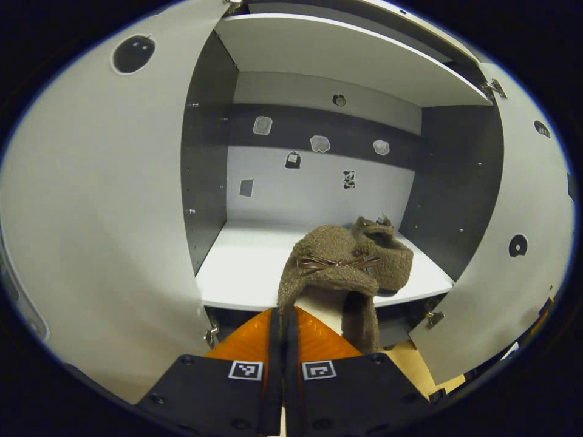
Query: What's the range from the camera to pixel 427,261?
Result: 40.9 centimetres from the camera.
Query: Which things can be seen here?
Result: A pair of fuzzy brown slipper-like shoes, an open cabinet with white shelves, stickers, and a gripper with orange fingers are in view.
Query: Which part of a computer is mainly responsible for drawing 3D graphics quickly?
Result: The graphics card (GPU)
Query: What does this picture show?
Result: It shows a gripper at an open cabinet with a pair of fuzzy brown shoes at the front of a white shelf.
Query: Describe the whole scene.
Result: A gripper with orange fingers and black-and-white markers reaches toward an open cabinet with white doors and dark side walls. Two fuzzy brown shoes with bows are at the lower shelf, one of them at its front edge by the gripper. Several small stickers dot the back wall and the doors.
